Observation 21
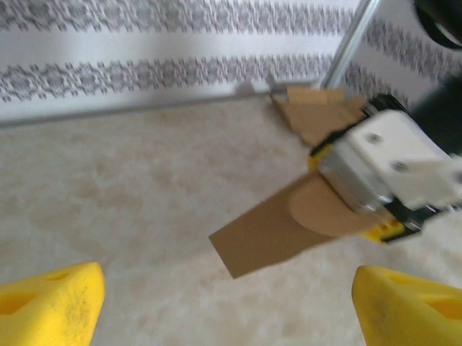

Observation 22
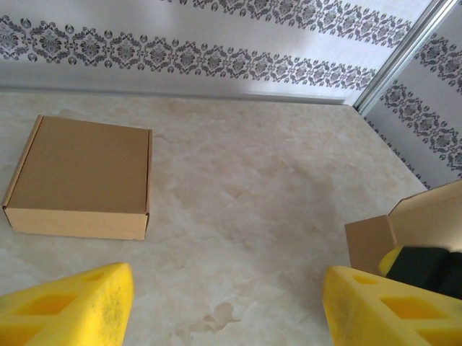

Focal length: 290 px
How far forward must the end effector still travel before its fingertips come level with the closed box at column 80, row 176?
Approx. 23.7 cm
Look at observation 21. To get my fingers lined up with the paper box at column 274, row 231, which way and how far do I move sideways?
3.7 cm right
